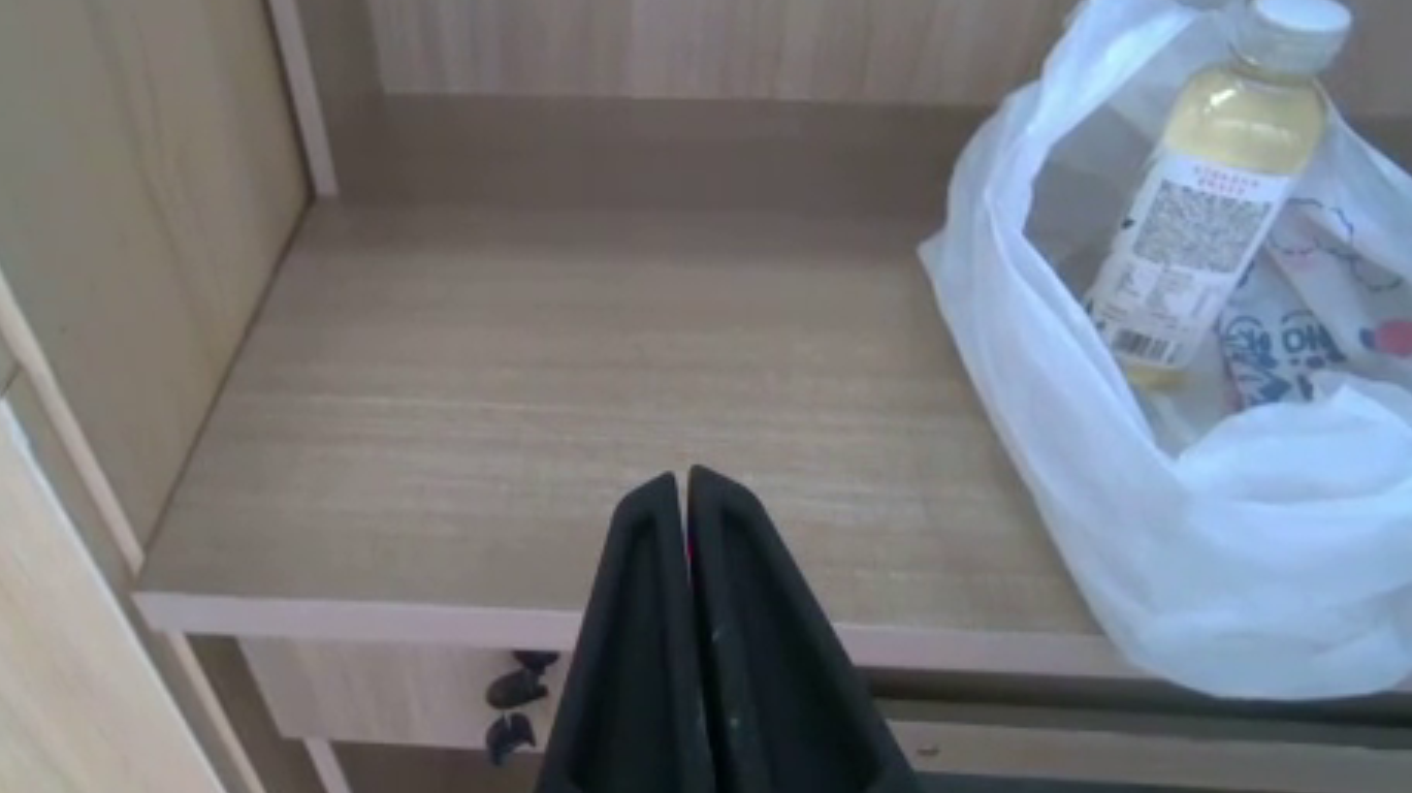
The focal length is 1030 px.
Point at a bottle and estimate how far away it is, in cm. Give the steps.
Position in the image: (1246, 125)
Edges: (1157, 148), (1273, 213)
Size in the image = √((1273 − 1157)² + (213 − 148)²) = 133 px
Actual size ≈ 5.7 cm
Depth = focal length × actual size ÷ size in the image = 1030 × 5.7 ÷ 133 = 44.1 cm
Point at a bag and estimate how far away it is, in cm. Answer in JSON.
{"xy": [1258, 528], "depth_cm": 34.2}
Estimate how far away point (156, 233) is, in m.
0.44
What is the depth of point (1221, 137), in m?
0.44
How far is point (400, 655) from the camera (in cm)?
47.5
